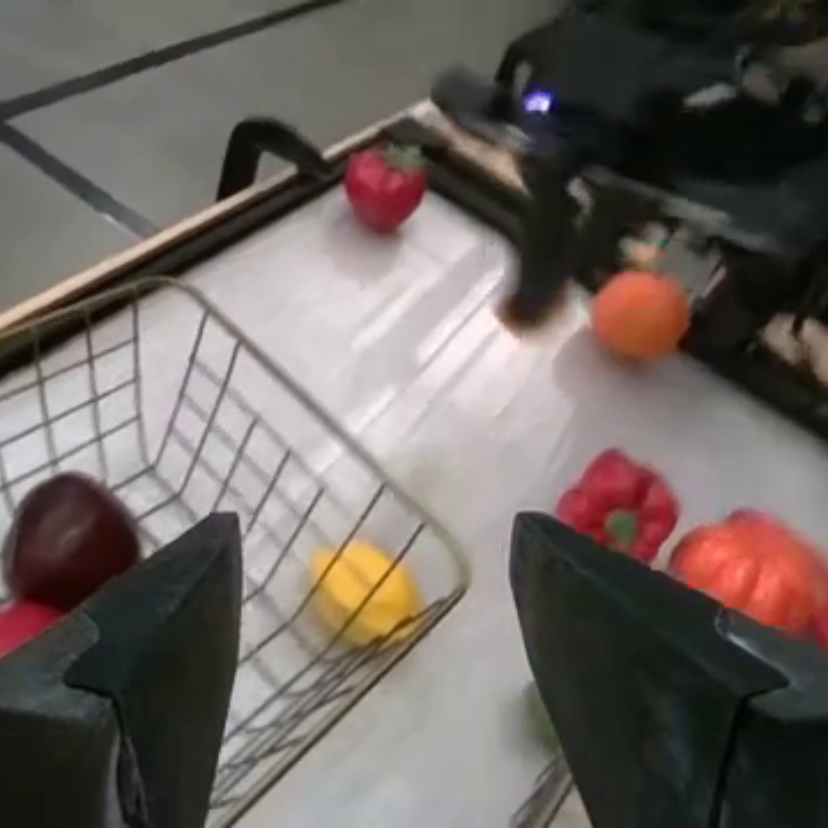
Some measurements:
- deeper object, the dark plum seen at x=74, y=541 vs the small red fruit seen at x=382, y=185: small red fruit
- point-to-point distance the small red fruit seen at x=382, y=185–the dark plum seen at x=74, y=541 (m): 0.43
